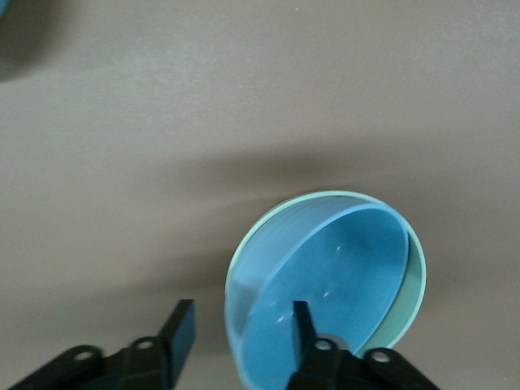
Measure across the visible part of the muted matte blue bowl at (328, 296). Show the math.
Physical size ≈ 14.2 cm
Edge pixels: (224, 318), (419, 243)
Size in pixels = √((419 − 224)² + (318 − 243)²) = 209 px
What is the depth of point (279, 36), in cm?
22.0
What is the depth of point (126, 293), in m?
0.254
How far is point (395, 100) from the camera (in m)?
0.237
